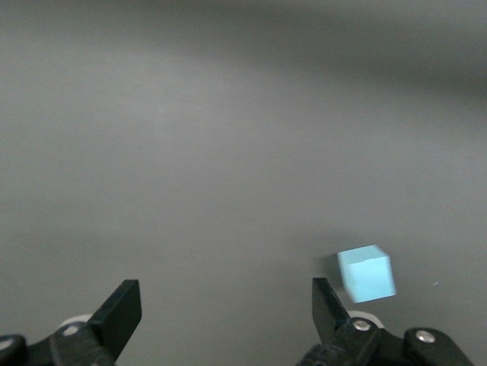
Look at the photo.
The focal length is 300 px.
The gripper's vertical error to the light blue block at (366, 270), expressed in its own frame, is 86 mm down.
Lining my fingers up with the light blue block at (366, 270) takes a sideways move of 188 mm right.
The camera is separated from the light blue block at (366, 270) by 435 mm.
